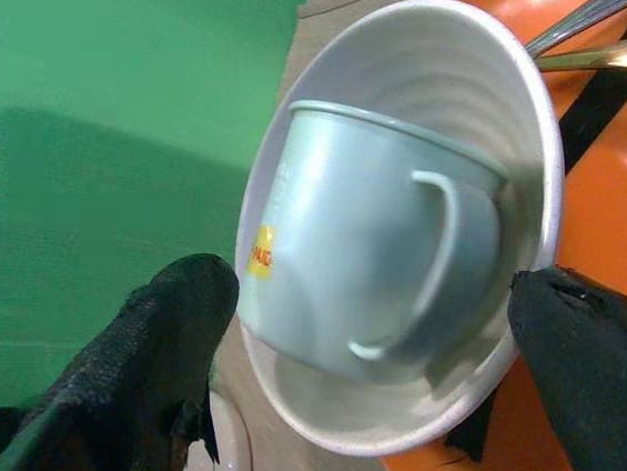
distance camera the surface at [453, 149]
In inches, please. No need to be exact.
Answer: 5 in.
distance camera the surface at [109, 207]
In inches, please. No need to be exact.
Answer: 12 in.
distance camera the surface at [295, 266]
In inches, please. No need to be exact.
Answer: 5 in.
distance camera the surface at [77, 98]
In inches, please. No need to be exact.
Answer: 12 in.
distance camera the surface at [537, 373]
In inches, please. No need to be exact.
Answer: 3 in.
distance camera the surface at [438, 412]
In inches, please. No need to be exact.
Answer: 5 in.
